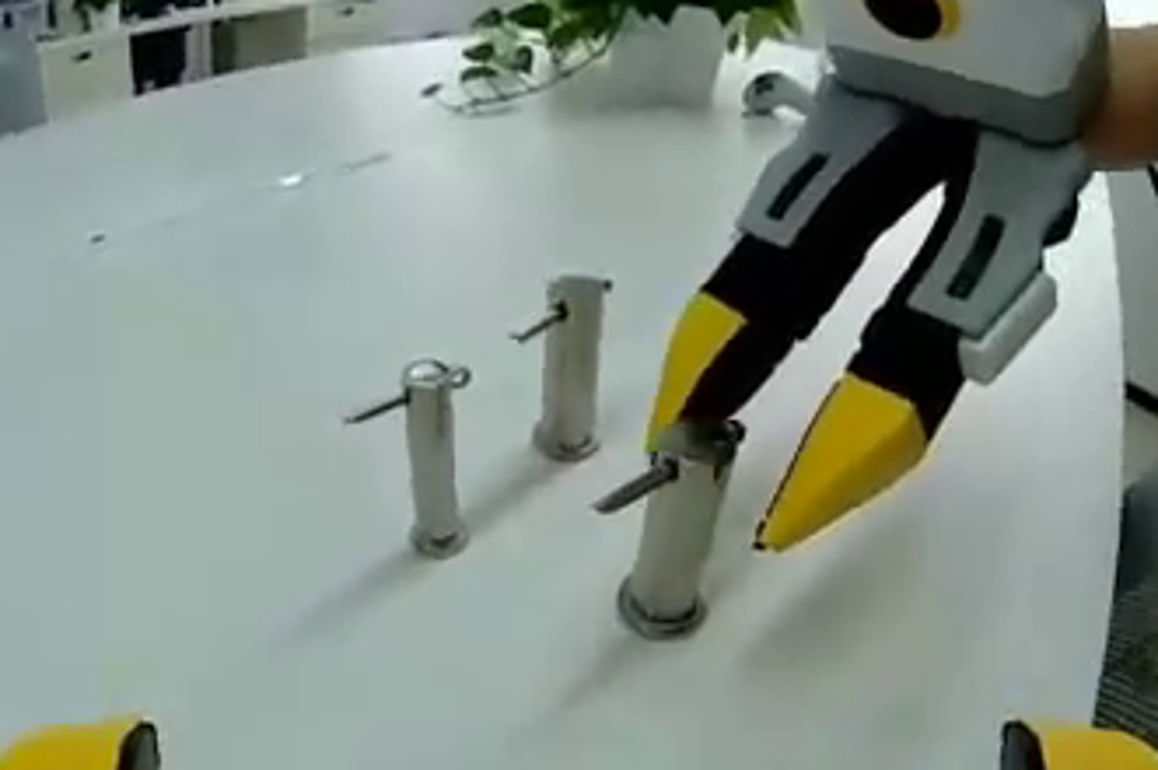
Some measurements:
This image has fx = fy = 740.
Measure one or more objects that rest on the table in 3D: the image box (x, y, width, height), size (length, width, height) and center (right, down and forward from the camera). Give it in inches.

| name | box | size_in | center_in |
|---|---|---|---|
| silver metal cylinder | [598, 420, 144, 220] | [1.4, 0.7, 2.5] | [0.9, 1.7, 7.8] |

